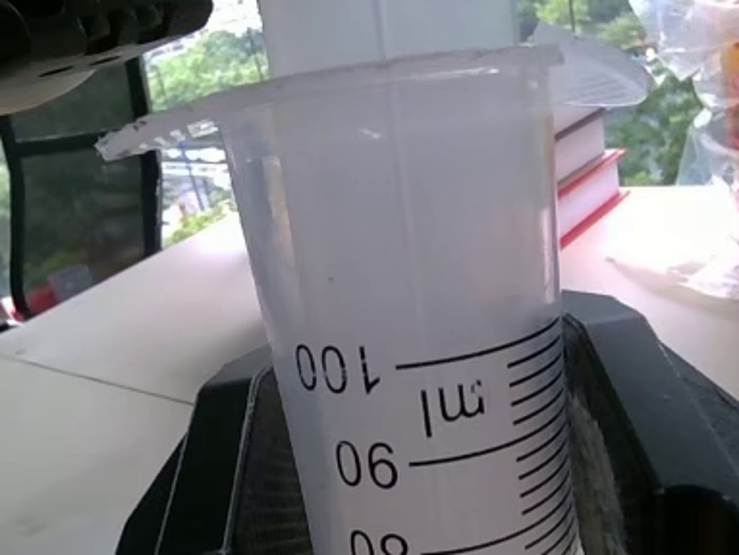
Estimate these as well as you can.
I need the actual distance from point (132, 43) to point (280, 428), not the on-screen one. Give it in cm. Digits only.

8.0

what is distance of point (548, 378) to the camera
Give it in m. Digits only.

0.079

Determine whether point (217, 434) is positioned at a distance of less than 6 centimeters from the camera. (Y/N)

N

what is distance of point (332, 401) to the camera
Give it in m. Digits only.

0.076

